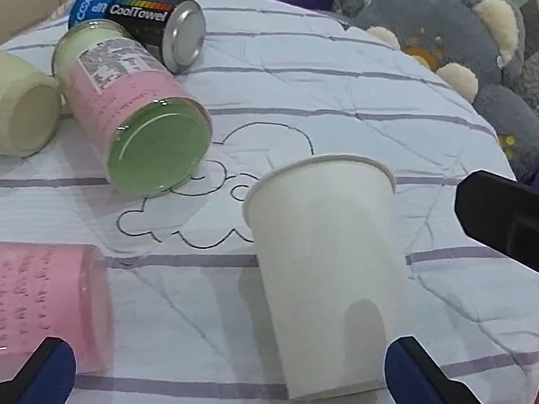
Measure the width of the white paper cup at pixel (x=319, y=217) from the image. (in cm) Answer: I'd put it at 5.7 centimetres.
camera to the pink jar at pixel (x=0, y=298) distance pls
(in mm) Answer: Somewhere near 132 millimetres.
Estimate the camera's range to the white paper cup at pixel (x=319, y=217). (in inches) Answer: The depth is 5.7 inches.
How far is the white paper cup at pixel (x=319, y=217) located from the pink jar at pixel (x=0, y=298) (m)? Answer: My estimate is 0.126 metres.
